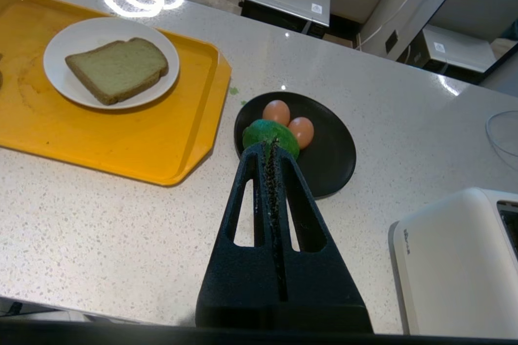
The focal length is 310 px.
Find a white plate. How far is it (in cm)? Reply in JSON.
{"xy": [90, 33], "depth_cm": 51.6}
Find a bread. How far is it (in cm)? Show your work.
Position in the image: (120, 68)
Edges: (81, 82), (164, 56)
Apparent size = √((164 − 81)² + (82 − 56)²) = 87 px
Physical size ≈ 13.4 cm
Depth = focal length × physical size / apparent size = 310 × 13.4 / 87 = 47.7 cm
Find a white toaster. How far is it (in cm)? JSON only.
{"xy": [469, 246], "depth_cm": 32.0}
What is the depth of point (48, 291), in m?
0.340
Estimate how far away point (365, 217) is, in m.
0.470
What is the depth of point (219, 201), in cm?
43.4
